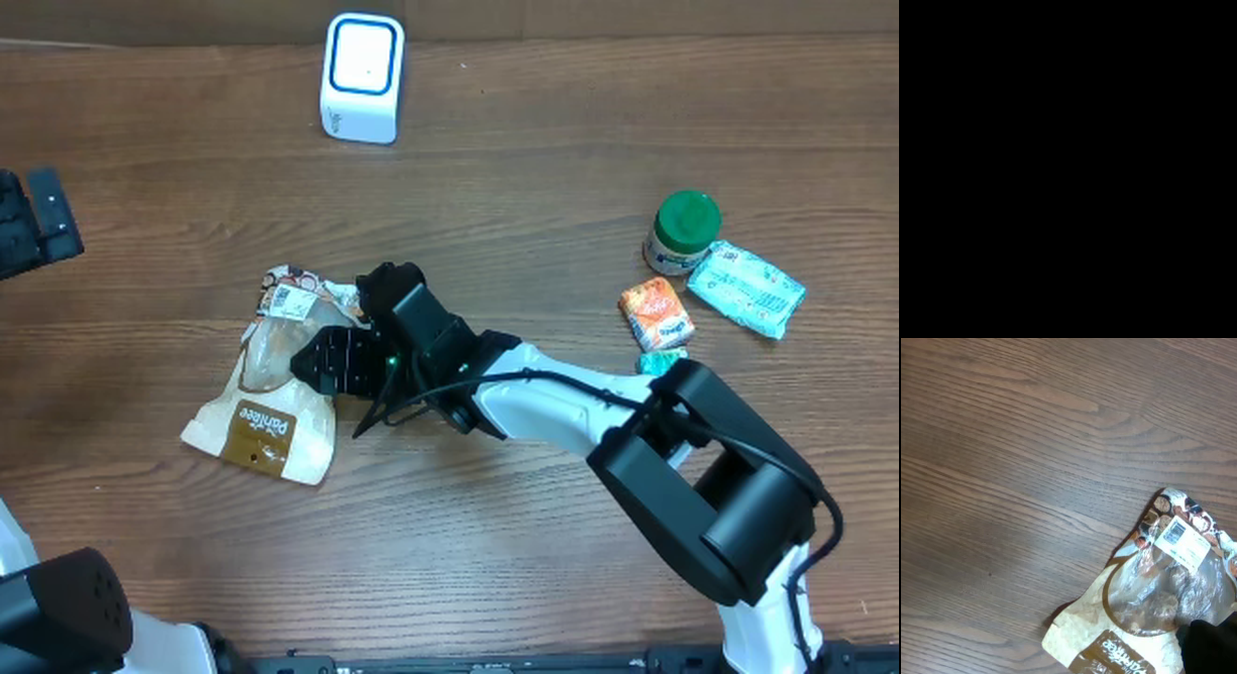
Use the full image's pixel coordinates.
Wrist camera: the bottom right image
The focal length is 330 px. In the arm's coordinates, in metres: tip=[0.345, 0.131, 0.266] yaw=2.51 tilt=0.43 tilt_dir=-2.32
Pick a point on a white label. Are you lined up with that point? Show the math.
White label: at (1176, 539)
Spot straight below the gripper: (1010, 541)
Gap right in the picture ≈ 0.175 m
Gap up in the picture ≈ 0.006 m
Picture right, in the arm's axes = (cos(yaw), sin(yaw)) = (cos(2.51), sin(2.51)) = (-0.807, 0.590)
Picture up, in the arm's axes = (-sin(yaw), cos(yaw)) = (-0.590, -0.807)
Move = gap right · picture right + gap up · picture up = 0.175 · (-0.807, 0.590) + 0.006 · (-0.590, -0.807) = (-0.145, 0.098) m
Target = tip + move = (0.345, 0.131) + (-0.145, 0.098) = (0.200, 0.229) m
Distance to move = √((-0.145)² + 0.098²) = 0.175 m
Lined up (within 0.02 m)? 0.175 ≥ 0.02, so no
